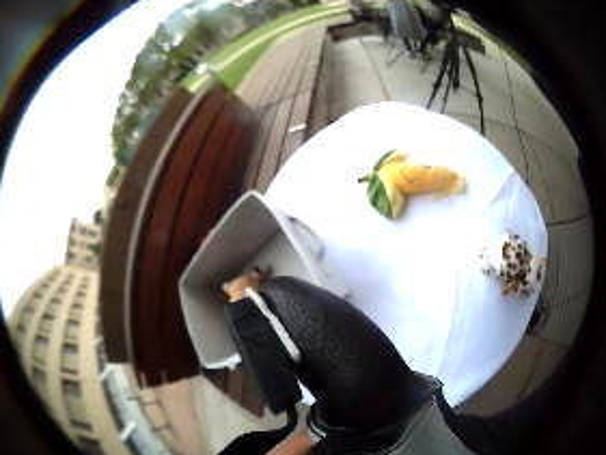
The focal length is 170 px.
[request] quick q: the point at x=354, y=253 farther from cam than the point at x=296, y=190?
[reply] no
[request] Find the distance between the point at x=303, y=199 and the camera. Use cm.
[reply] It's about 40.6 cm away.
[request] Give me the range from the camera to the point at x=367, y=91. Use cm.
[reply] 132.2 cm or so.
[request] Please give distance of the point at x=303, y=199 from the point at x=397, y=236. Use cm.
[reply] They're about 22.4 cm apart.
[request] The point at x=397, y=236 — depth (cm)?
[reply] Its depth is about 29.0 cm.
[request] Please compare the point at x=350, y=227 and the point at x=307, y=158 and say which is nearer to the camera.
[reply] The point at x=350, y=227 is nearer the lens.
